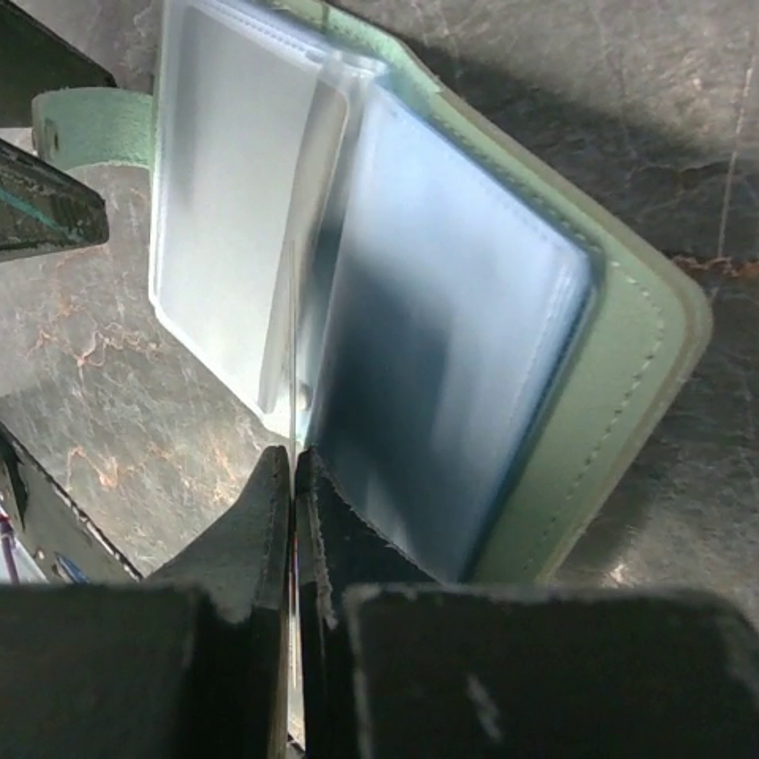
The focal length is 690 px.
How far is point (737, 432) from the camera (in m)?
0.100
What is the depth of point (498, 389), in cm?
9.7
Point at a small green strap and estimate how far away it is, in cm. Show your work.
Position in the image: (89, 119)
Opposite edges: (92, 89), (92, 165)
Size in pixels = 165 - 89 = 76 px
True size ≈ 2.0 cm
Distance = focal length · true size / size in pixels = 690 · 2.0 / 76 = 18.2 cm
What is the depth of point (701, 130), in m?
0.092
